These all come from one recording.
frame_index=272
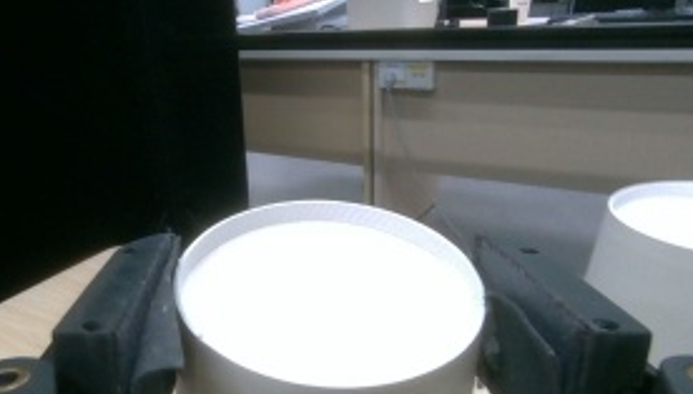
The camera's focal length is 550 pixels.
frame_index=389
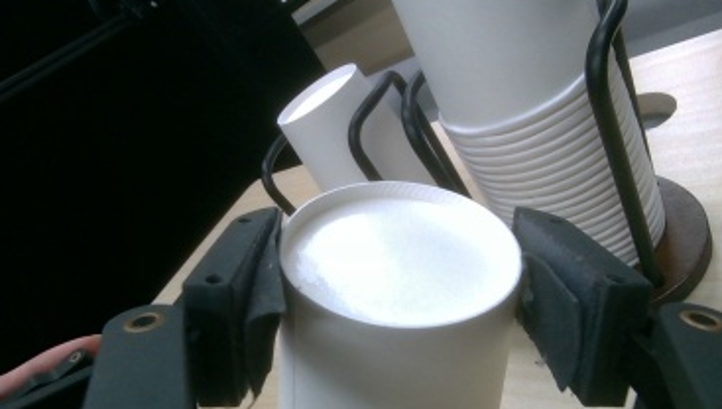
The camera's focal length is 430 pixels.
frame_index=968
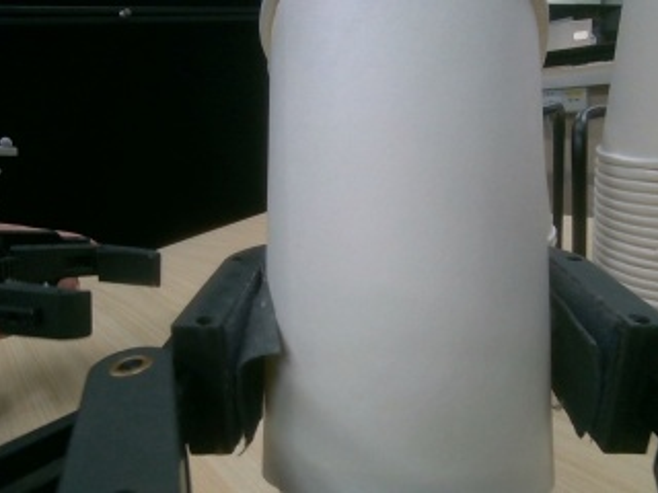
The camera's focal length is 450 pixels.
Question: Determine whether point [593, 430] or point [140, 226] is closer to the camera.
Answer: point [593, 430]

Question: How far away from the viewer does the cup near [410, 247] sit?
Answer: about 0.067 m

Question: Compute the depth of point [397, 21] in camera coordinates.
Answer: about 0.067 m

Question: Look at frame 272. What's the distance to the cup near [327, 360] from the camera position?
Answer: about 0.076 m

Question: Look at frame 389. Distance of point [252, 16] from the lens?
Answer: about 1.328 m

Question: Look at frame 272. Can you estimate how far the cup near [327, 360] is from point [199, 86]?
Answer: about 1.374 m

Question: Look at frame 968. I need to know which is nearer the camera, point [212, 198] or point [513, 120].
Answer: point [513, 120]

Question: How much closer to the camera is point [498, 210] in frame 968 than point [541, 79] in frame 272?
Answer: 1.452 m

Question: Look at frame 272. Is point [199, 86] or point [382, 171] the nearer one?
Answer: point [199, 86]

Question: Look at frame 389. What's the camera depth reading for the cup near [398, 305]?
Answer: about 0.078 m

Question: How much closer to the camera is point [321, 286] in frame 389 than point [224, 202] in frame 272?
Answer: 1.423 m

